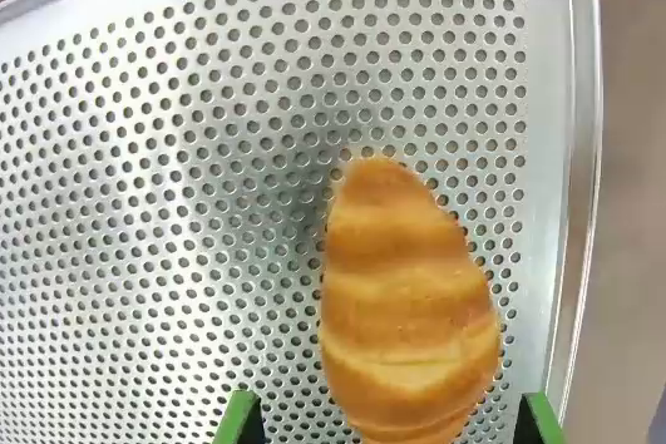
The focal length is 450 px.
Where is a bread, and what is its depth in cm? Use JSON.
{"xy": [408, 315], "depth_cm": 14.4}
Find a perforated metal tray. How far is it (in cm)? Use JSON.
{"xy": [179, 109], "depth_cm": 14.7}
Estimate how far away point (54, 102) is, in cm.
13.6
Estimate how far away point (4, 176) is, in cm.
14.2
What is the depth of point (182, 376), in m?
0.195
